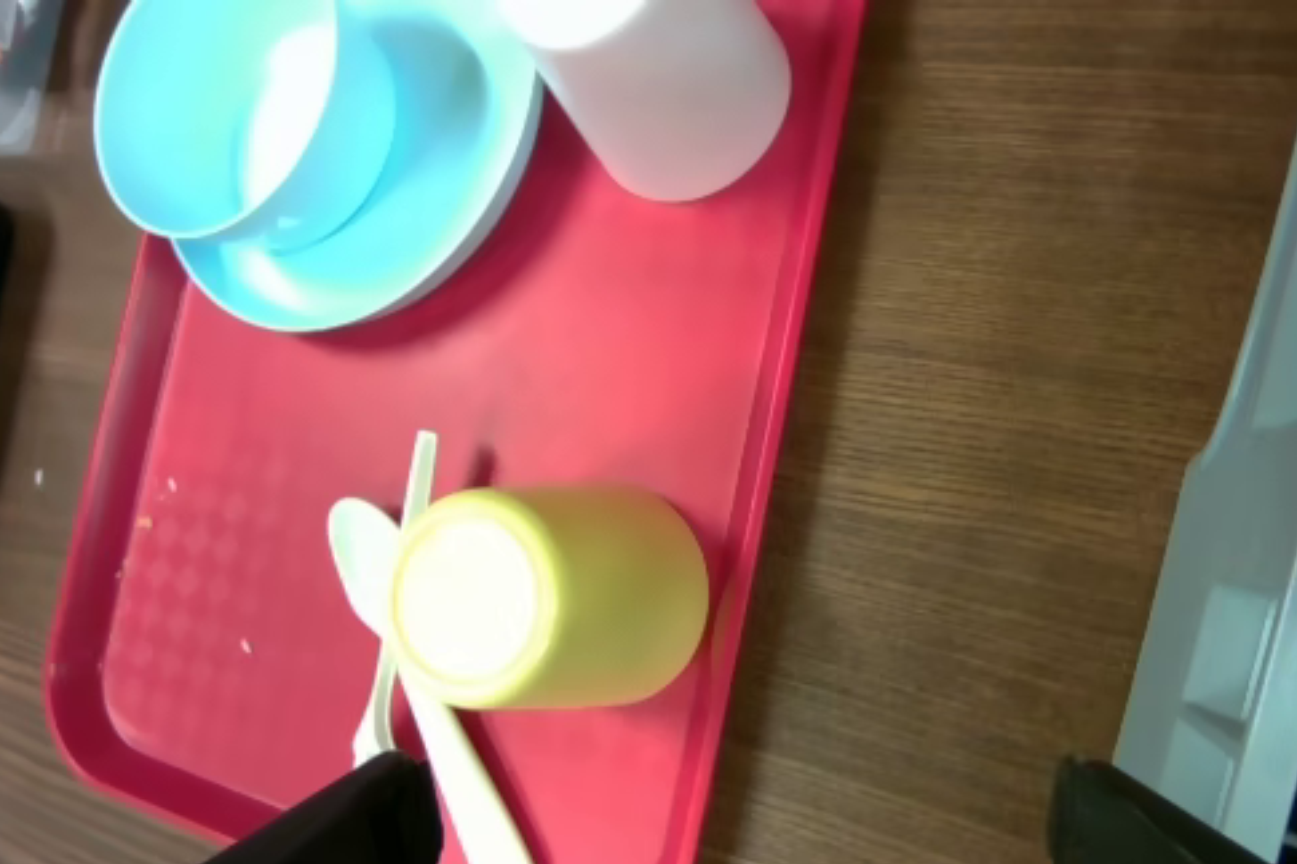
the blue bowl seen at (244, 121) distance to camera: 36.7 cm
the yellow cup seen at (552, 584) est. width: 5.8 cm
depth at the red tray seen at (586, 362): 31.2 cm
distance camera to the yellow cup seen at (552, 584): 21.4 cm
